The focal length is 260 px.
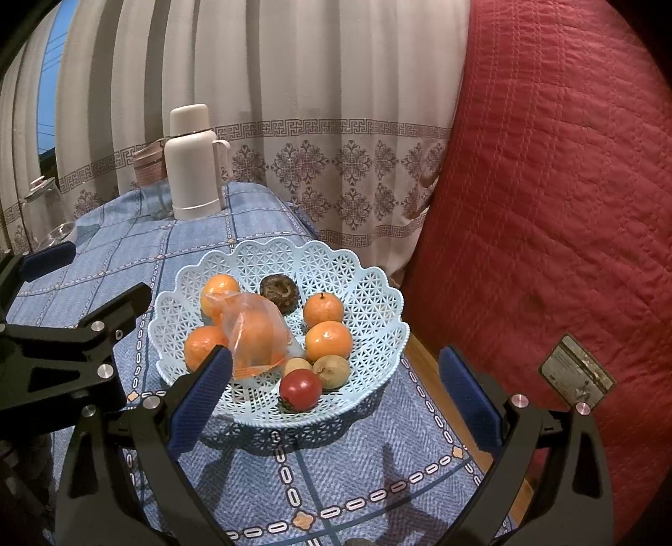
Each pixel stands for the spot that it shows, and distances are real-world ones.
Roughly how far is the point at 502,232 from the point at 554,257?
0.214 m

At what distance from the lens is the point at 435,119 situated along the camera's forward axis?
819 mm

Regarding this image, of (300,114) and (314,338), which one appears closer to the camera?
(314,338)

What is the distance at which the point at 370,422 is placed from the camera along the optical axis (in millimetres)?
161

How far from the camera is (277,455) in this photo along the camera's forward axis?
0.133m

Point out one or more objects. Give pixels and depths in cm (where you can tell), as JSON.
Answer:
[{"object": "clear plastic bag", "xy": [256, 331]}, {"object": "pale blue lattice fruit basket", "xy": [370, 294], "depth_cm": 25.5}, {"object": "dark brown fruit", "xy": [279, 289], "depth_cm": 25.9}, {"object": "white thermos jug", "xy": [191, 164], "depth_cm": 42.5}, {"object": "red quilted cover", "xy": [558, 189]}]

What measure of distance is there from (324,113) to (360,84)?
6.06 inches

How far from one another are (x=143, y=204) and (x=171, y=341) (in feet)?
1.858

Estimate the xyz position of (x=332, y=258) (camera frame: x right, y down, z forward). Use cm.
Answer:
(0.0, -1.9, 28.6)

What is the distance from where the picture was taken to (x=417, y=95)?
0.731 meters

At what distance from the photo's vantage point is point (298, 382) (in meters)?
0.159

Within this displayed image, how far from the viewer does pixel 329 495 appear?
0.109 m

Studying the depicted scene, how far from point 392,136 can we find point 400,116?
3.33 inches

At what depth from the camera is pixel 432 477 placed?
0.123m

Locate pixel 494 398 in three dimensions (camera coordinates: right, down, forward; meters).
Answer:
(0.053, 0.041, 0.066)

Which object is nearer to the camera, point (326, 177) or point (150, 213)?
point (150, 213)

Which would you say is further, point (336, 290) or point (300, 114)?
point (300, 114)

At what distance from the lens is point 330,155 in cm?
77.9
